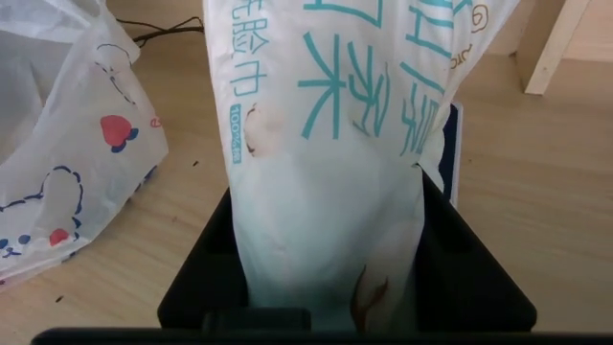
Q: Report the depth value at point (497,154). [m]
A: I'd estimate 0.247m.
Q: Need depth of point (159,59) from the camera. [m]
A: It's about 0.457m away.
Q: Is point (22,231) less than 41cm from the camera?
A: Yes
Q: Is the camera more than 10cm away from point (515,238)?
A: Yes
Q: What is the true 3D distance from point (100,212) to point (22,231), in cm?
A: Approximately 4.3cm.
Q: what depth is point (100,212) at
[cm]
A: The camera is 20.7cm from point (100,212).
